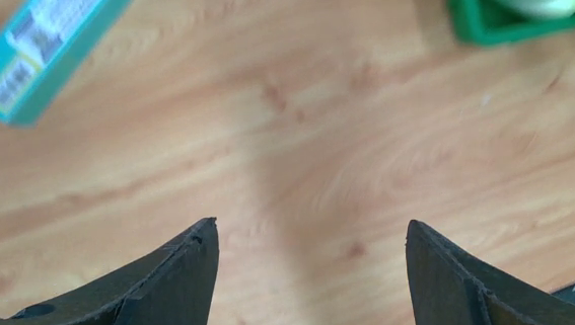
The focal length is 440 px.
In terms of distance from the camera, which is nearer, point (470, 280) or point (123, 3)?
point (470, 280)

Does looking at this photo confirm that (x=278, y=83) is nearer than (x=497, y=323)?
No

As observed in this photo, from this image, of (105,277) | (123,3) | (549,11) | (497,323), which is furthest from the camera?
(123,3)

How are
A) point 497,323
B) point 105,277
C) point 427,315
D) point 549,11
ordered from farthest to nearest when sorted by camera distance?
point 549,11, point 427,315, point 105,277, point 497,323

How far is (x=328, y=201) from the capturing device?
425mm

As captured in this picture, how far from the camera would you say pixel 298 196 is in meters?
0.425

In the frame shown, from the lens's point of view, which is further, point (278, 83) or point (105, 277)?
point (278, 83)

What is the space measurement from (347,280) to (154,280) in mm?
358

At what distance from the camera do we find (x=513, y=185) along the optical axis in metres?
0.430

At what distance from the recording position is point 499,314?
0.073 metres

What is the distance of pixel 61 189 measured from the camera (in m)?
0.418

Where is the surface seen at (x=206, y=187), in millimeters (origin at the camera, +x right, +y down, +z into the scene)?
(-76, 24, 422)

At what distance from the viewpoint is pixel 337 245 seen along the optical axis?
1.398 ft

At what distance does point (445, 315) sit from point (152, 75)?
377 millimetres

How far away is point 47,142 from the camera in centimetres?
41.8

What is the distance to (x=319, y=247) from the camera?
1.397 ft

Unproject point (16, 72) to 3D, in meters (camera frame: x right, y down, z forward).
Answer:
(-0.223, -0.074, 0.377)

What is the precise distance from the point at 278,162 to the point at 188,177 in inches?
3.40

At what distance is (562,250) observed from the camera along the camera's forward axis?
0.433 meters

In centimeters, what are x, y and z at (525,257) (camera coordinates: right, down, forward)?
(24.6, 9.8, 43.2)

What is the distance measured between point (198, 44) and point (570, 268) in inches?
17.29

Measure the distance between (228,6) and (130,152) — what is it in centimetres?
16.5

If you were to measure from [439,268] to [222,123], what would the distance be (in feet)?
1.104
